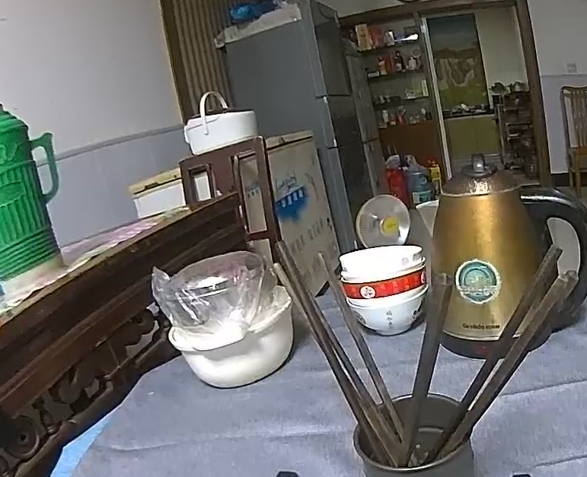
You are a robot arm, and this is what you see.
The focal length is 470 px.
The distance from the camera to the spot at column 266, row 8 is 117.5 in.
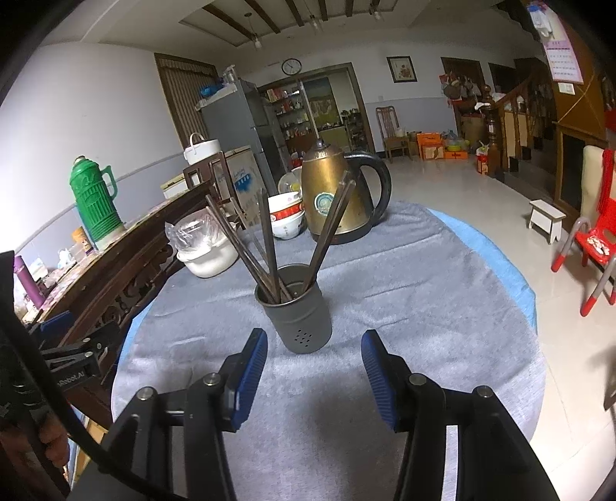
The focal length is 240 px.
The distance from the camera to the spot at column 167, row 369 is 13.6 in.
